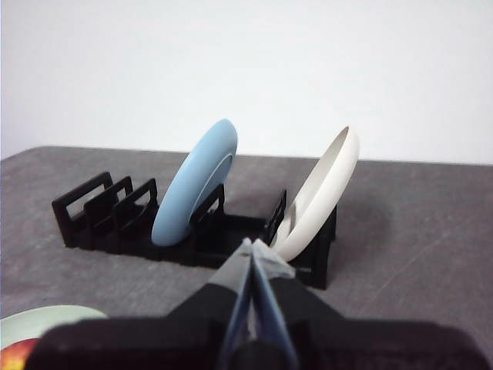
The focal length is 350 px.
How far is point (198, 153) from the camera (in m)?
0.397
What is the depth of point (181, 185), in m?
0.393
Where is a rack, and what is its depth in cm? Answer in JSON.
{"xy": [100, 212], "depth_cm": 53.8}
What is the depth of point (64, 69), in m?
0.907
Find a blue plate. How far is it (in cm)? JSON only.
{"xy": [193, 185], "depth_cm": 40.4}
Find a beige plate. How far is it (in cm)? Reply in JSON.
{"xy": [323, 193], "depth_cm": 35.3}
